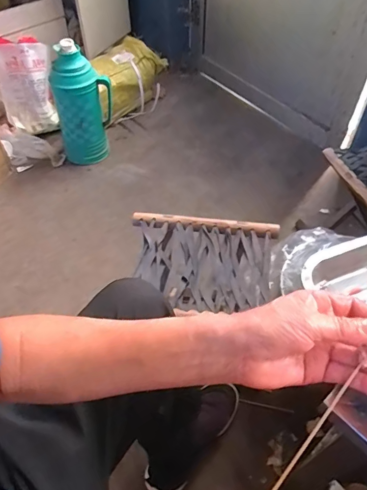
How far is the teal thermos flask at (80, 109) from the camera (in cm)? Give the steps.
Endpoints: (67, 37), (95, 163)
Physical span ≈ 40.2 cm
Span in pixels = sqrt((95 - 67)^2 + (163 - 37)^2) = 129 px
Focal length ≈ 390 px
Distance = focal length * physical span / span in pixels = 390 * 40.2 / 129 = 121.5 cm
